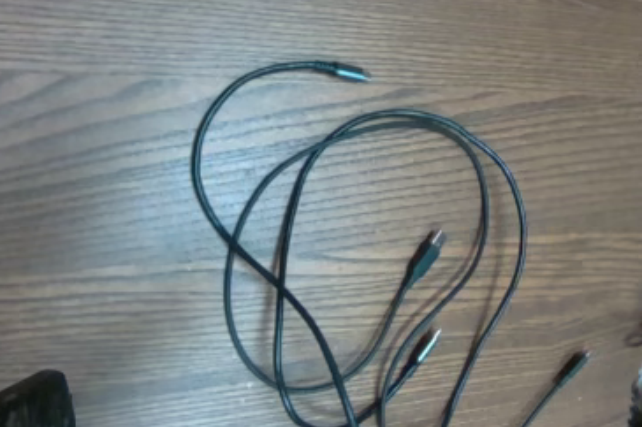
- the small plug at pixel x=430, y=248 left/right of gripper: Right
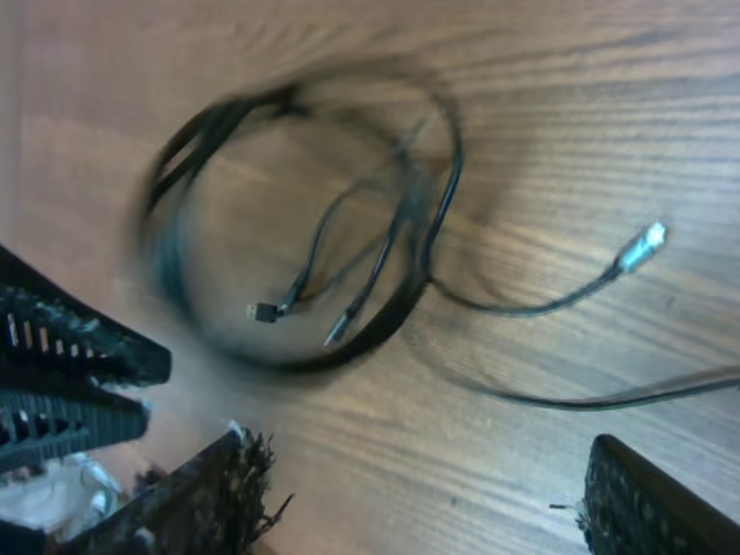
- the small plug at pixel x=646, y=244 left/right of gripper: Right
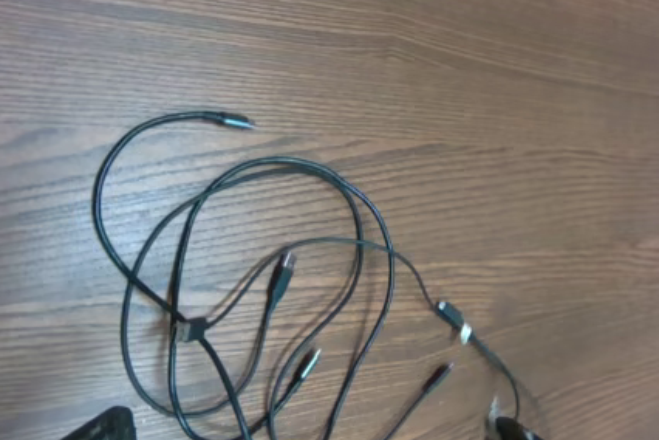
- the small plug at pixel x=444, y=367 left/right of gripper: Right
